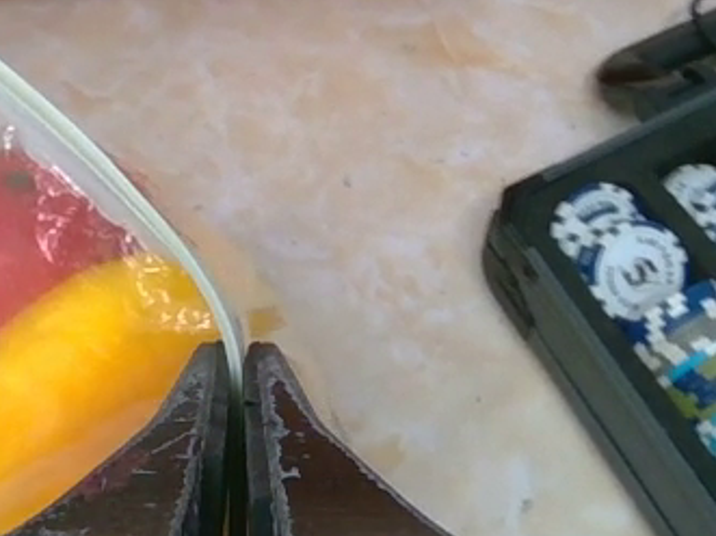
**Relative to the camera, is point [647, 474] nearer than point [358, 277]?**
Yes

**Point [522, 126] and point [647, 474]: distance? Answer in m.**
Approx. 0.173 m

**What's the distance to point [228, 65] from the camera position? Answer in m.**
Approx. 0.447 m

